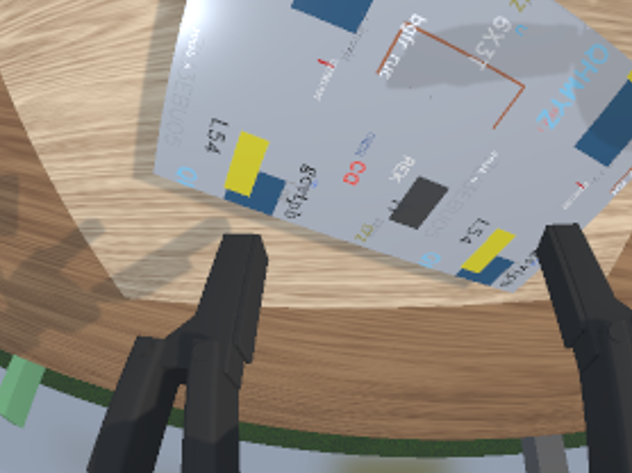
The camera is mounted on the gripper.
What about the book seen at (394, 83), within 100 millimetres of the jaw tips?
yes
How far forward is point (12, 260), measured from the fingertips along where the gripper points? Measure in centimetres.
9.4 centimetres
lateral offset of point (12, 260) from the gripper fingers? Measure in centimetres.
left 33.5 centimetres
